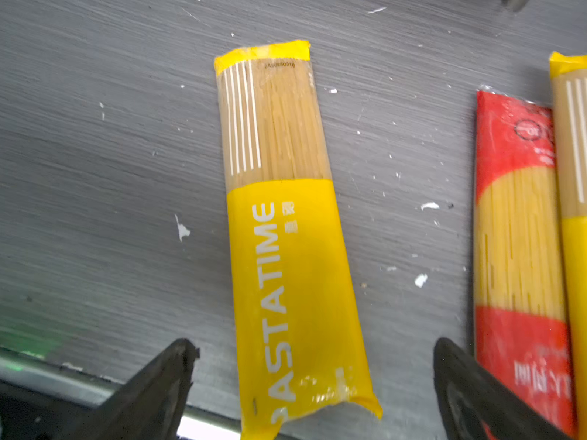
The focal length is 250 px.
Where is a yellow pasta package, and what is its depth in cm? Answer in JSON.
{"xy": [304, 370], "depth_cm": 14.0}
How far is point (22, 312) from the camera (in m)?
0.164
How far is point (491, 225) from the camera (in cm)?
18.1
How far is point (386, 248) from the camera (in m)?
0.197
